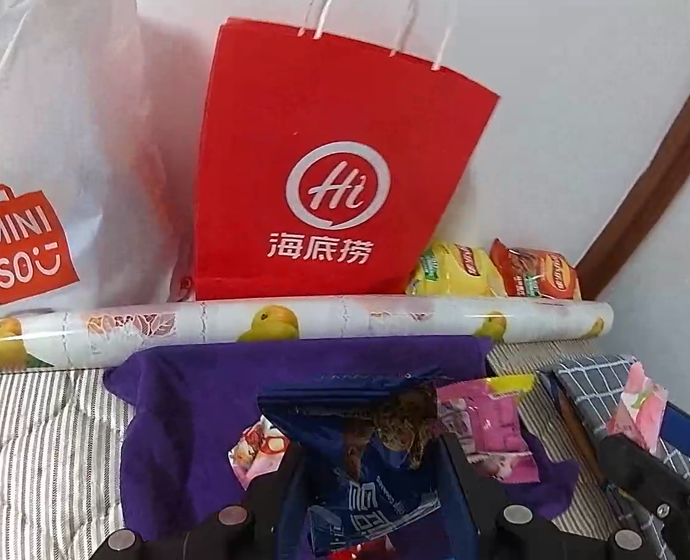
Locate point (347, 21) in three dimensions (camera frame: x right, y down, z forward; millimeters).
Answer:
(-3, -249, 301)

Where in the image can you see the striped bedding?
[9, 474]

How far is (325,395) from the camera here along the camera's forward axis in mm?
93

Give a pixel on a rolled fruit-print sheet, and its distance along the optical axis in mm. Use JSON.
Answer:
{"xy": [281, 322], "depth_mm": 313}

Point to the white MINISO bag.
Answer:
(34,165)

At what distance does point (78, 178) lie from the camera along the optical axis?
8.05 inches

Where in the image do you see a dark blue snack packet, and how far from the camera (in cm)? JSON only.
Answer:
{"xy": [362, 455], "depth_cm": 9.4}

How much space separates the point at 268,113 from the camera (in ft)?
0.814

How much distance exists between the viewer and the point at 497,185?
49.2 centimetres

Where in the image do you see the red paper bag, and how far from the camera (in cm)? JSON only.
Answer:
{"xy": [331, 183], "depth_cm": 30.2}

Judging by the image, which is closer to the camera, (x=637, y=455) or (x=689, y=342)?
(x=637, y=455)

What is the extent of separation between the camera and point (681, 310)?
0.477 metres

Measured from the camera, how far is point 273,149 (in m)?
0.269

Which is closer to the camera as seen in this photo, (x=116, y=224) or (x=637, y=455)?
(x=637, y=455)

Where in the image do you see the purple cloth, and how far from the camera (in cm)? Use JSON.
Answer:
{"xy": [182, 412], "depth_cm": 26.8}

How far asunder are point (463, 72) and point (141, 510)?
48.6 centimetres

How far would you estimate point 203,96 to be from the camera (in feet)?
1.018

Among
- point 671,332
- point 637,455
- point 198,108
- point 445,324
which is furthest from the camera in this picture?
point 671,332

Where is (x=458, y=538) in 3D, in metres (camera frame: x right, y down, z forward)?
(0.026, 0.059, 0.070)

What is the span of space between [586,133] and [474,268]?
0.279 meters

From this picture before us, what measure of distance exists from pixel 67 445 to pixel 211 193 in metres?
0.232

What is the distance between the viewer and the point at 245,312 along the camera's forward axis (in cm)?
30.4
